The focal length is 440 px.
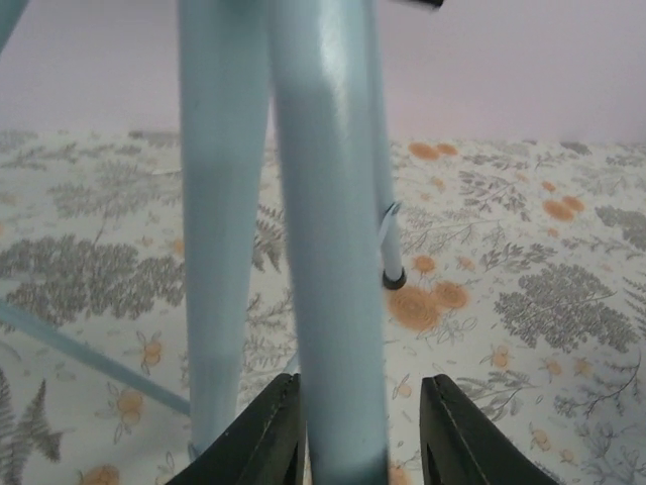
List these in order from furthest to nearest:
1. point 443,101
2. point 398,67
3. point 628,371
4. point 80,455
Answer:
point 443,101 > point 398,67 > point 628,371 > point 80,455

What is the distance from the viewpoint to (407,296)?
36.3cm

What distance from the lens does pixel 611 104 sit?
647 millimetres

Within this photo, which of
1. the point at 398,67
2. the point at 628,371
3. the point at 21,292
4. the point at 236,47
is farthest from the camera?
the point at 398,67

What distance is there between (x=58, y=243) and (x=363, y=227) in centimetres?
33.9

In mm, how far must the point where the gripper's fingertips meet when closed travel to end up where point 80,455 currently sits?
210

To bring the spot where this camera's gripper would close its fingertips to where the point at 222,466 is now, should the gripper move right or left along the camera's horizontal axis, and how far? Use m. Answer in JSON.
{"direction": "left", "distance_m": 0.022}

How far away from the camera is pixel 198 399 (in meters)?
0.166

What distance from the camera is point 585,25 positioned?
52.9cm

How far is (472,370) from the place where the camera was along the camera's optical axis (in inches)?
12.58

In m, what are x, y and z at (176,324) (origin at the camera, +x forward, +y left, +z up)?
(0.303, 0.099, -0.056)

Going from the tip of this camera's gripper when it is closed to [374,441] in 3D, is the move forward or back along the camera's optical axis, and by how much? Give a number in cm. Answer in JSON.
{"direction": "back", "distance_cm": 2.4}

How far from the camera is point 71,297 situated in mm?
305

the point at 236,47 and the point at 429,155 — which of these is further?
the point at 429,155

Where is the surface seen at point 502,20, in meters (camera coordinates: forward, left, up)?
(0.491, -0.209, 0.258)

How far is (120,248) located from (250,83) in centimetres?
29.5

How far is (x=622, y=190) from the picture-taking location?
1.941ft

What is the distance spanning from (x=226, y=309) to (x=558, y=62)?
606mm

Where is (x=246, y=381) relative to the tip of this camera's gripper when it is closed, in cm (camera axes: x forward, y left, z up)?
(18.8, 5.7, -5.4)

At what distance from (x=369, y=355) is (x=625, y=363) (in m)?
0.389

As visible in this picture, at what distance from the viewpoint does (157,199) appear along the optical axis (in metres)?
0.392

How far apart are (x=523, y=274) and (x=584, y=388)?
120 mm

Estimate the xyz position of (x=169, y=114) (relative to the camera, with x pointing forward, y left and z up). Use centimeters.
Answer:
(45.7, 15.6, 13.0)

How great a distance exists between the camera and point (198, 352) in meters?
0.146

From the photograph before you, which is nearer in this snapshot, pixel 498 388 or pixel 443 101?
pixel 498 388

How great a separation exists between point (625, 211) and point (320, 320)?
0.630 metres

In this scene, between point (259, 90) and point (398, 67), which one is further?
point (398, 67)
